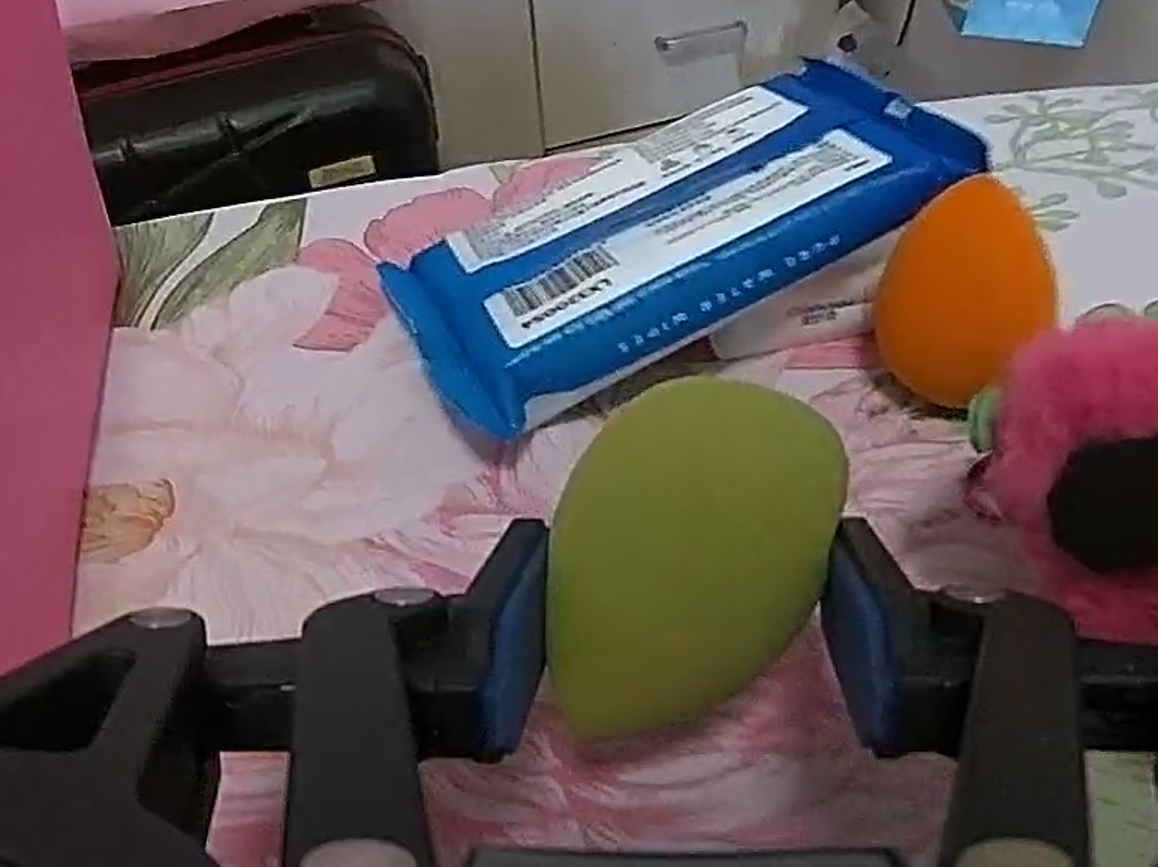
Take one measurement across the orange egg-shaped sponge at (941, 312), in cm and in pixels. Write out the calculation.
Real size ≈ 4.4 cm
Edge pixels: (886, 366), (1035, 222)
Apparent size = √((1035 - 886)² + (366 - 222)²) = 207 px
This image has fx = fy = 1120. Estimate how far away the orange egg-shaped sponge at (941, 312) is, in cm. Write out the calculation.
Distance from the camera = focal length × real size / apparent size = 1120 × 4.4 / 207 = 23.8 cm
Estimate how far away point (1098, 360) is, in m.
0.16
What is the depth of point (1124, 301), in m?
0.28
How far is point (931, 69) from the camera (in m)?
1.06
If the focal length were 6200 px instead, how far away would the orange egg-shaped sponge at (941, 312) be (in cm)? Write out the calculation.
Distance from the camera = focal length × real size / apparent size = 6200 × 4.4 / 207 = 131.8 cm
